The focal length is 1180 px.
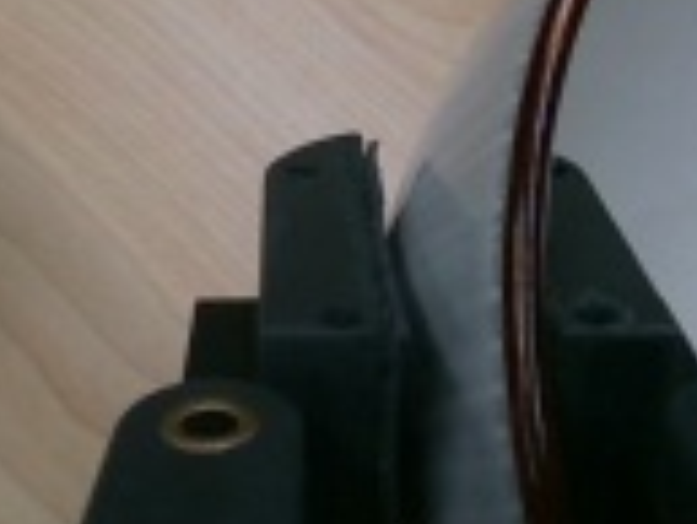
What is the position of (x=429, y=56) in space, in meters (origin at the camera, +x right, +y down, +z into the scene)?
(0.019, -0.048, 0.270)

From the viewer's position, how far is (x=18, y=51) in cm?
26.5

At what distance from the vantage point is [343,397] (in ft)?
0.247

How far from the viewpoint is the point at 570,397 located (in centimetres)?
7.3

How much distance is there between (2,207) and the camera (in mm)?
246

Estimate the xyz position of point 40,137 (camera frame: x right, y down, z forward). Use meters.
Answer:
(-0.067, -0.027, 0.254)

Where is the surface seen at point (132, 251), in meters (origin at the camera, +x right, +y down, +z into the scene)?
(-0.045, -0.003, 0.243)

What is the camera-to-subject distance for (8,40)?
0.265 m

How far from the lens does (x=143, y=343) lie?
23.5 centimetres

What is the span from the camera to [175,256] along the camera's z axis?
244 millimetres

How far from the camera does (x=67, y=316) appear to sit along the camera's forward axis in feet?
0.774

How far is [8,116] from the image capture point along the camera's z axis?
25.6 cm
